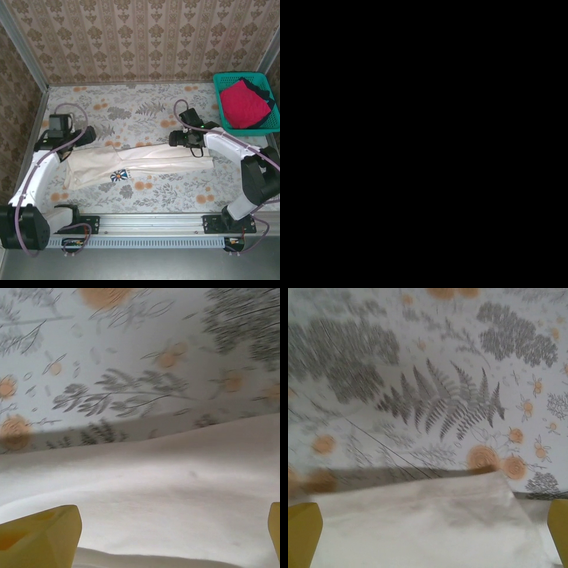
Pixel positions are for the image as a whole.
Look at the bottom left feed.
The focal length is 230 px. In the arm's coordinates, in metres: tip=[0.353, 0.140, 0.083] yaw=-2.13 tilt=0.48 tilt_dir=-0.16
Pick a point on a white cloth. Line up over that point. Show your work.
White cloth: at (188, 498)
Going straight down, the gripper lands at: (190, 481)
Gap right in the image: about -0.003 m
Gap up in the image: about -0.012 m
Image right, in the arm's axes = (cos(yaw), sin(yaw)) = (cos(-2.13), sin(-2.13)) = (-0.531, -0.848)
Image up, in the arm's axes = (-sin(yaw), cos(yaw)) = (0.848, -0.531)
Move = gap right * image right + gap up * image up = -0.003 * (-0.531, -0.848) + (-0.012) * (0.848, -0.531) = (-0.009, 0.009) m
Goal = tip + move = (0.353, 0.140) + (-0.009, 0.009) = (0.344, 0.149) m
Length of the move = sqrt((-0.009)^2 + 0.009^2) = 0.013 m
Lined up before the move (within 0.02 m)? 0.013 < 0.02, so yes
